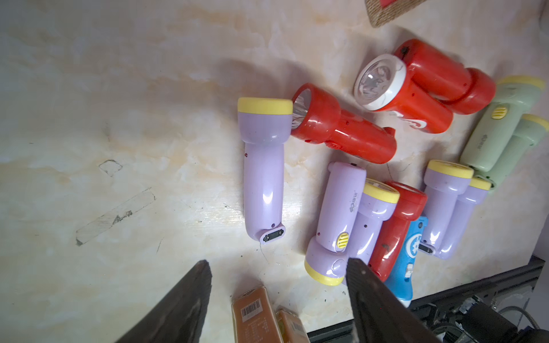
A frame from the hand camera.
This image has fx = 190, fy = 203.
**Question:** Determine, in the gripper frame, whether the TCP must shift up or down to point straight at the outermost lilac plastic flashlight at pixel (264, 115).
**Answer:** up

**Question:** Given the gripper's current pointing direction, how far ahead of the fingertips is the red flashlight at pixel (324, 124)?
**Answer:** 9.4 cm

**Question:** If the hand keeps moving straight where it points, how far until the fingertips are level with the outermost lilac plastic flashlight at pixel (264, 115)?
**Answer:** 8.1 cm

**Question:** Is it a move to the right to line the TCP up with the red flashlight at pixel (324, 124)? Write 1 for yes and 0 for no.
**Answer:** 1

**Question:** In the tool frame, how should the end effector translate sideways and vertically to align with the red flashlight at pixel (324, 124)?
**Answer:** right: 4.0 cm and up: 4.4 cm

